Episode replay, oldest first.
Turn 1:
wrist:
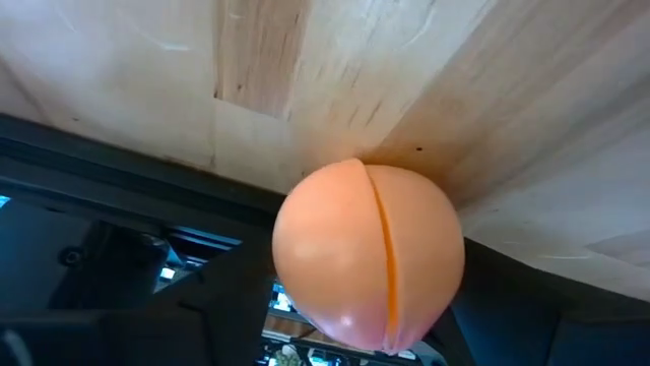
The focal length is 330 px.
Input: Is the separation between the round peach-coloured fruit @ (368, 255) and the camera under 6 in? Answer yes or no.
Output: yes
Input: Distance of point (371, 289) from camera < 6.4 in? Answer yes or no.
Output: yes
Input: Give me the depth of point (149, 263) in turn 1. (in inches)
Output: around 5.0 in
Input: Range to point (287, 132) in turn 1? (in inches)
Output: around 3.7 in
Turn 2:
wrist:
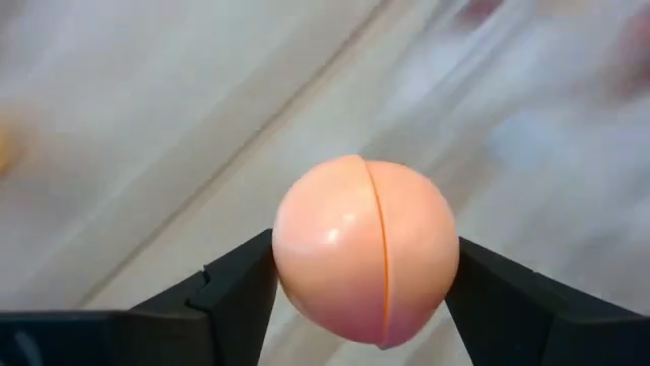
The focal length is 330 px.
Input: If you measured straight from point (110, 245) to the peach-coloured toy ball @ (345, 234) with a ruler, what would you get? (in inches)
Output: around 7.4 in
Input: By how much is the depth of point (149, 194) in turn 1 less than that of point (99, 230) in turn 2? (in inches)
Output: 3.3 in
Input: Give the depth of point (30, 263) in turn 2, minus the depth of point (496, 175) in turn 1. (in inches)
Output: 3.8 in
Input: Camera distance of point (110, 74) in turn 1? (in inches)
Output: around 3.4 in
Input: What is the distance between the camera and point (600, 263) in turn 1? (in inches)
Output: around 5.5 in
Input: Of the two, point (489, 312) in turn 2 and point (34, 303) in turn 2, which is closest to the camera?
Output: point (489, 312) in turn 2
